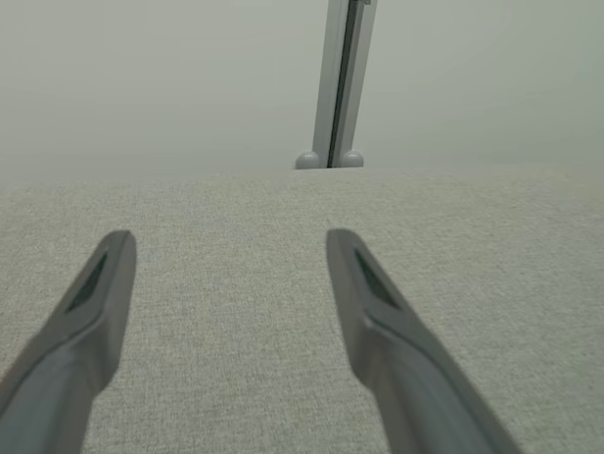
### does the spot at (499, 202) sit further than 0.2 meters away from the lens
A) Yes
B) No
A) Yes

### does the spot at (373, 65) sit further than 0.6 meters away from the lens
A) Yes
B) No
A) Yes

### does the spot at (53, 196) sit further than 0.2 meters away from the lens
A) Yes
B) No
A) Yes

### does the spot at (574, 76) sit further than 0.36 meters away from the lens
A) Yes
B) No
A) Yes

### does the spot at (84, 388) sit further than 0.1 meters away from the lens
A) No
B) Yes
A) No

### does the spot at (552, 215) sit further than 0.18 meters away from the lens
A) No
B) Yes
B) Yes

